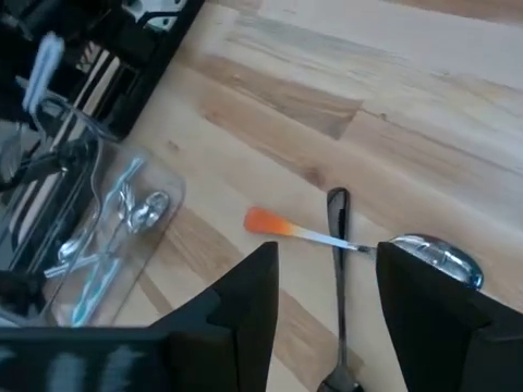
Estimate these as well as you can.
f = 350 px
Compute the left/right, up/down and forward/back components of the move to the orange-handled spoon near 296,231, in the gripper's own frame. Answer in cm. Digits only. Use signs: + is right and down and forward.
(-1.0, 7.6, 17.5)
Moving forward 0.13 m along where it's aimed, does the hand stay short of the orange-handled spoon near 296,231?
yes
